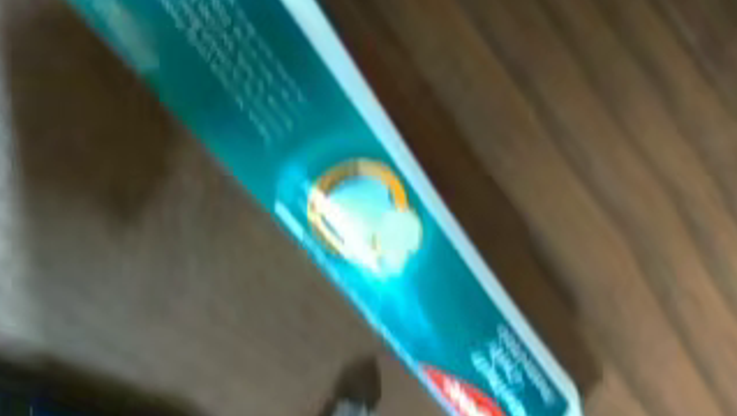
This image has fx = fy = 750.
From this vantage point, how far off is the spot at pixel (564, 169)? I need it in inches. 5.6 inches.
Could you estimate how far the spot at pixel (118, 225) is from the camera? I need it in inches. 4.9 inches.
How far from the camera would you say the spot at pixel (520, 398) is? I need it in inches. 5.2 inches.
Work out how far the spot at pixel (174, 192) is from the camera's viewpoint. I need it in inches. 4.9 inches.
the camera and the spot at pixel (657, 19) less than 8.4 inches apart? Yep.
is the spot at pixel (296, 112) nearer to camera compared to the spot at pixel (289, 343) Yep.
